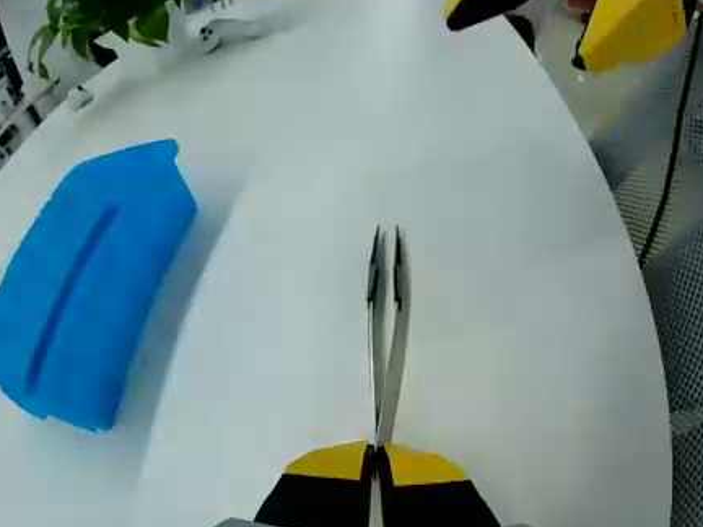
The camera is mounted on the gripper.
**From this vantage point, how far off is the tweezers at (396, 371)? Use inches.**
5.4

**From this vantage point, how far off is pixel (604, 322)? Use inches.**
5.3

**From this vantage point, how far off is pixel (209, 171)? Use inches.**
9.5

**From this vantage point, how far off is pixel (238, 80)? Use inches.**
13.9

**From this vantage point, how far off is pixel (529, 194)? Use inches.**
7.4

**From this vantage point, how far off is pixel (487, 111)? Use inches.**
9.8

